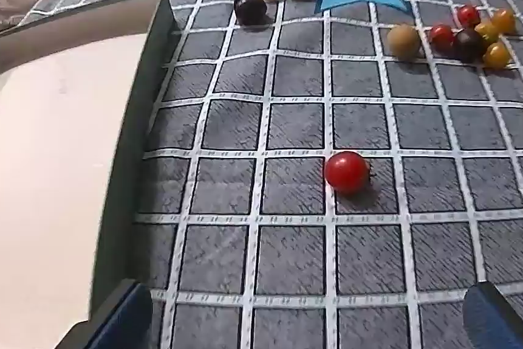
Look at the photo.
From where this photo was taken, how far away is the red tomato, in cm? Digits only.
19.1
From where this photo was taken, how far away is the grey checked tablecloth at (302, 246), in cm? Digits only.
18.7
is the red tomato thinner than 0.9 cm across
No
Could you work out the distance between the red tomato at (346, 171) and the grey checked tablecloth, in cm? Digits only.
4.4
